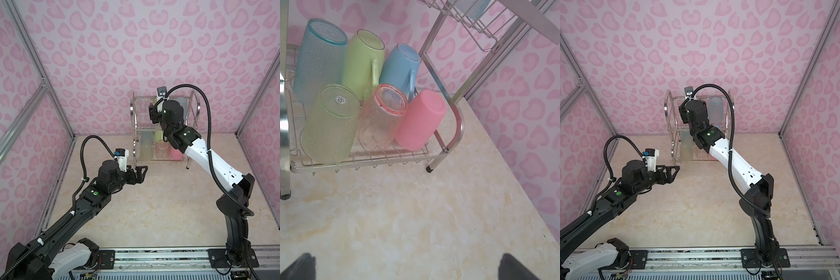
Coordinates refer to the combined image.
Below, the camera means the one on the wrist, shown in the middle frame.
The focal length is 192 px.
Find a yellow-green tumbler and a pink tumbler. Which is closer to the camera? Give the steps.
Yellow-green tumbler: pixel (330, 126), depth ~ 24.8 cm
Pink tumbler: pixel (420, 119), depth ~ 35.3 cm
Depths: 24.8 < 35.3
Closer: yellow-green tumbler
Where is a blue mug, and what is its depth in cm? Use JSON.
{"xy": [401, 67], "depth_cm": 39.8}
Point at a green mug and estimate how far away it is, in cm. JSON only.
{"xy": [363, 61], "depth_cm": 35.4}
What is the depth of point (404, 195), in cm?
40.6
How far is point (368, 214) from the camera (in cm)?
34.8
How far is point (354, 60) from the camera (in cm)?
35.6
